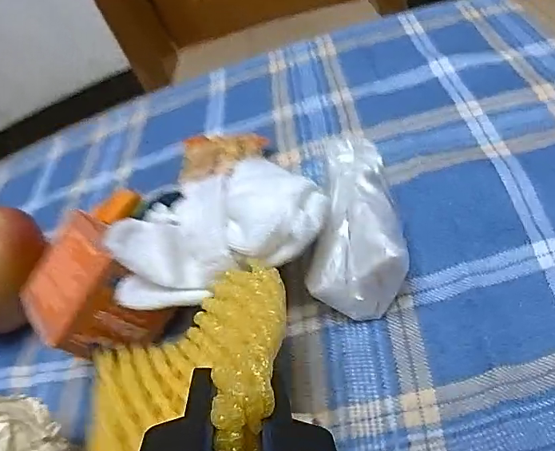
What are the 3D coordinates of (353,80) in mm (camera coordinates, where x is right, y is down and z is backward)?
(49, -93, -303)

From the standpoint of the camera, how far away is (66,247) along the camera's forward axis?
0.633 ft

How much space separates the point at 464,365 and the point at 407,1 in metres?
1.665

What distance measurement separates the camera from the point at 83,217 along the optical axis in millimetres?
198

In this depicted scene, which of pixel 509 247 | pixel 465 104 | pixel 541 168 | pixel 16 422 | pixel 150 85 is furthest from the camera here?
pixel 150 85

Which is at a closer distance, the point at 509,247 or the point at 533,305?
the point at 533,305

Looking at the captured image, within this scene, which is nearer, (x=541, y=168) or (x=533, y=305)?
(x=533, y=305)

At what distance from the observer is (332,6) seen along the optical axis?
1755 millimetres

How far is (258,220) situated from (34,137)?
1952mm

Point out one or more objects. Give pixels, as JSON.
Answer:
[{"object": "yellow foam fruit net", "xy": [244, 317]}, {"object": "clear plastic bag", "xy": [358, 237]}]

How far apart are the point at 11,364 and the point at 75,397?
0.057m

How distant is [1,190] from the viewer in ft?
1.254

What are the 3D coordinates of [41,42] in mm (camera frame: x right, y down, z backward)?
(-832, -670, -1543)

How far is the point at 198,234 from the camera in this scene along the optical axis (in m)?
0.177

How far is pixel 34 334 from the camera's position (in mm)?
238

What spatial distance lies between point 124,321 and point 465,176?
0.163 m

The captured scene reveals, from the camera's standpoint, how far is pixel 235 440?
104mm

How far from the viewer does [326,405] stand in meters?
0.164
